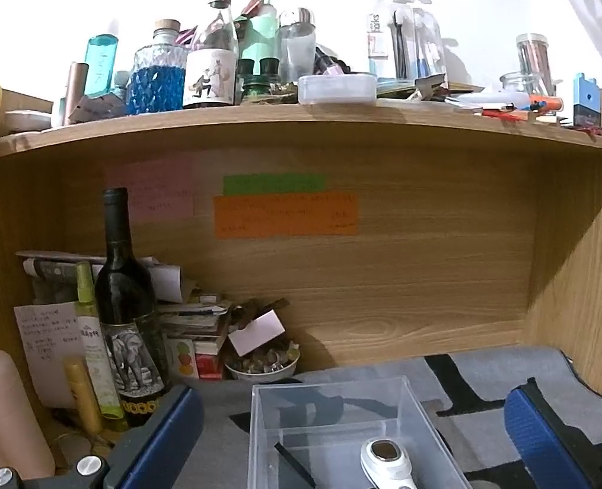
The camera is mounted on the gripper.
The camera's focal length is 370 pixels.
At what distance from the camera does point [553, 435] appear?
6.4 cm
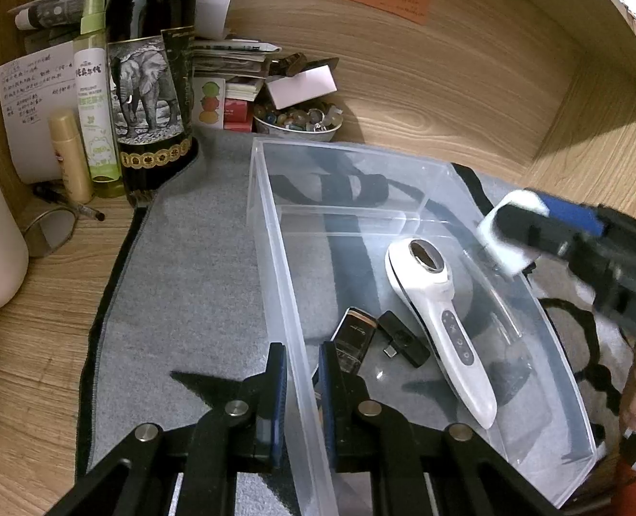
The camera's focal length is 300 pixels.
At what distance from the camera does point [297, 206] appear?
23.3 cm
